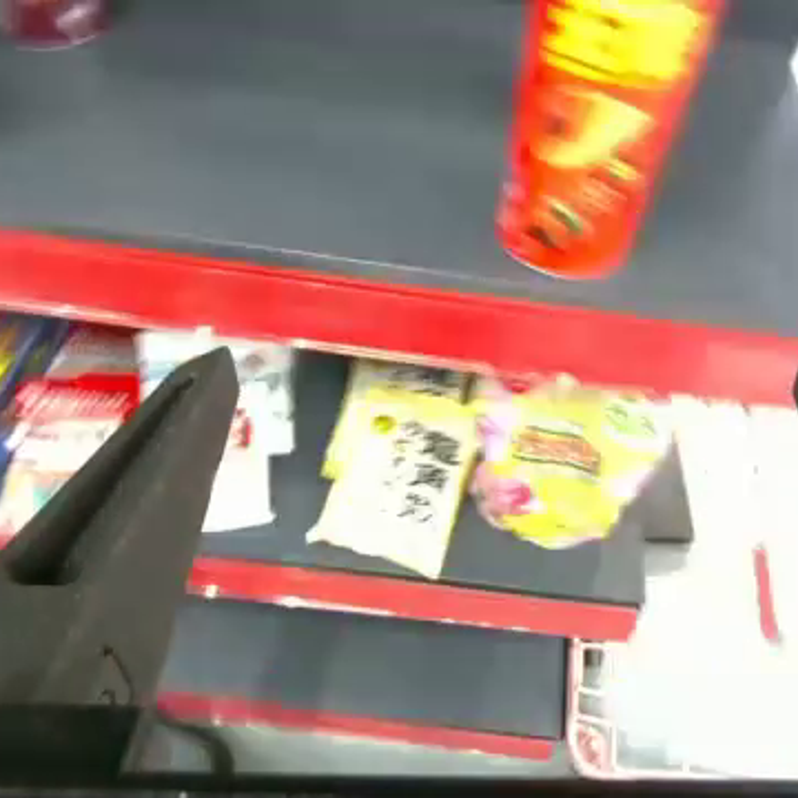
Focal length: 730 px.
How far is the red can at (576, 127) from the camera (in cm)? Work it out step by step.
Real span ≈ 6.7 cm
Endpoints: (515, 117), (671, 143)
Span in pixels = √((671 - 515)² + (143 - 117)²) = 158 px
Distance from the camera = focal length × real span / span in pixels = 730 × 6.7 / 158 = 31.0 cm
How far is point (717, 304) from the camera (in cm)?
36.0
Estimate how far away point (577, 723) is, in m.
1.012
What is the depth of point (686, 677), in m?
1.178
